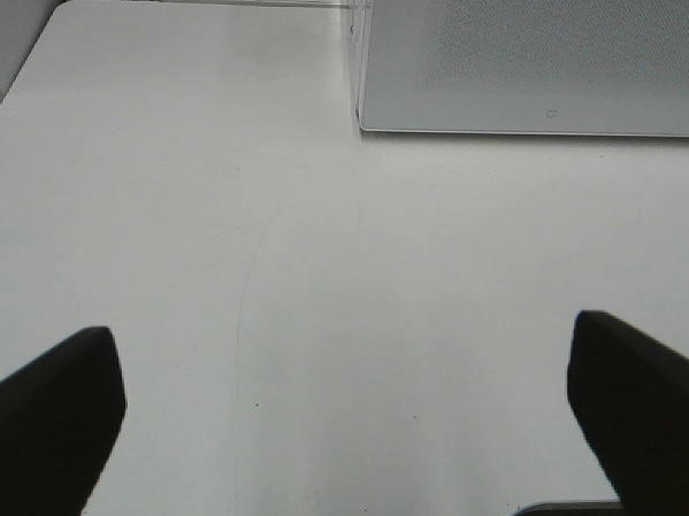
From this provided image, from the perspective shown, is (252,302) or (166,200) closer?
(252,302)

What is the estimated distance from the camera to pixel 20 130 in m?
0.530

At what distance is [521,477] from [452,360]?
82 mm

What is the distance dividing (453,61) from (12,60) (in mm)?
453

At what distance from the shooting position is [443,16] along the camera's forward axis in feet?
1.466

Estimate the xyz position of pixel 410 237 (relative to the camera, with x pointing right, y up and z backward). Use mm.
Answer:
(54, 17, -463)

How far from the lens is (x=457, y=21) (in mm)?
450

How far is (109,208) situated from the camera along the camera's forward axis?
47.1cm

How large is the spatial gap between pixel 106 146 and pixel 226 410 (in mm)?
290

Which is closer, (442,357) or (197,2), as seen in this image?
(442,357)

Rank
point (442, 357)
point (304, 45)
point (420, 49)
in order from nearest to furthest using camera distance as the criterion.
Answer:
point (442, 357) → point (420, 49) → point (304, 45)

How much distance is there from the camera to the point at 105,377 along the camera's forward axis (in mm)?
115

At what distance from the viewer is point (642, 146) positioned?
0.543 meters

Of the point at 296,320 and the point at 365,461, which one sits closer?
the point at 365,461

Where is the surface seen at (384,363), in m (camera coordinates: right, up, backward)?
(0.027, -0.072, -0.390)

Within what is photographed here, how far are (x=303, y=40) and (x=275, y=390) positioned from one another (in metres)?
0.435

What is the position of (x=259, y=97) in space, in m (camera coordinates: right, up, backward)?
(-0.087, 0.165, -0.577)

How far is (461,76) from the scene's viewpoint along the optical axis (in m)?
0.489

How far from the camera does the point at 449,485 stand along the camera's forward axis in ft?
1.120

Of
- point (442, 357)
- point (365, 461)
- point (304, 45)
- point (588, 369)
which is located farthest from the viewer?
point (304, 45)

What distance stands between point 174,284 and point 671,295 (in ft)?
1.226

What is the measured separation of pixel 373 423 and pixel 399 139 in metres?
0.282

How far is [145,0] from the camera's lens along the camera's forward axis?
0.707 m
